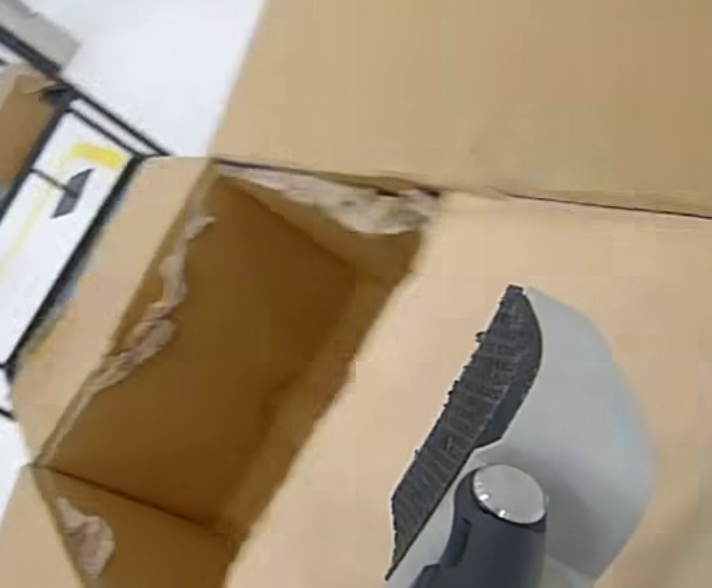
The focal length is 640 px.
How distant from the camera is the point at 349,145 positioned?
30.9 cm

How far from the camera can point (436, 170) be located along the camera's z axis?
0.874 ft

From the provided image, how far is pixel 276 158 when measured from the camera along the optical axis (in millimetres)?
349

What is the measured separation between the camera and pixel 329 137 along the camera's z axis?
0.320m

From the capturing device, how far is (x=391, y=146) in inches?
11.37
